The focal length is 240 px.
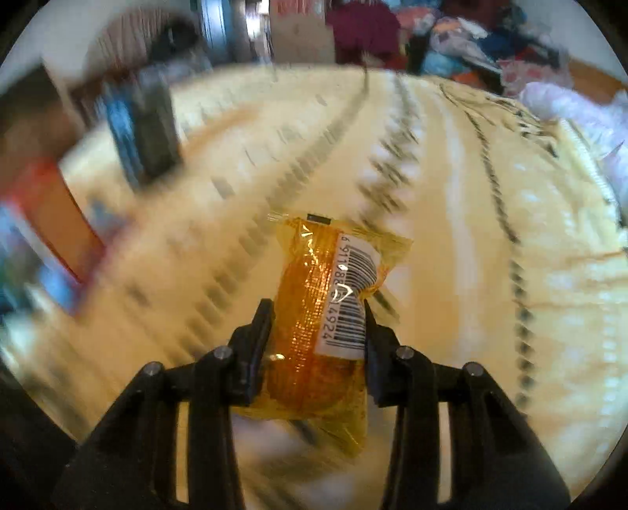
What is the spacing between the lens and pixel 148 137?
286 mm

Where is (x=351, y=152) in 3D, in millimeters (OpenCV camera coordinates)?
(69, -159, 370)

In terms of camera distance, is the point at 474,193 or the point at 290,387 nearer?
the point at 290,387

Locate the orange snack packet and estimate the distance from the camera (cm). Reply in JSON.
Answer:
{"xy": [325, 302], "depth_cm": 10.1}

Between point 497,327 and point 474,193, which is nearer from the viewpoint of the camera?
point 497,327

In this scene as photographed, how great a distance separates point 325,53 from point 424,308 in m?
1.588

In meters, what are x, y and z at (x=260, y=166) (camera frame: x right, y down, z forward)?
(-0.074, -0.125, 0.348)

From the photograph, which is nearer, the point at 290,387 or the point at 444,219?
the point at 290,387

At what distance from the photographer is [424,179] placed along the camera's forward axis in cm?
31.6

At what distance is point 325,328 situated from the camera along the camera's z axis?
3.75 inches

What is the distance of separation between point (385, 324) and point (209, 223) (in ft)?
0.745

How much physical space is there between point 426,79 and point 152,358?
48.36 inches

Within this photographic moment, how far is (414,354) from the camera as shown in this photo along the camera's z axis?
0.250 ft

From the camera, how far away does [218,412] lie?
0.052 m

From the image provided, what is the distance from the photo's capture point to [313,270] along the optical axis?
109 mm

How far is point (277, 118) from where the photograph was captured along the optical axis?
47.0 cm

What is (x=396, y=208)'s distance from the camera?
10.95 inches

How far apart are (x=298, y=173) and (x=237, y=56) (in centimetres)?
318.1
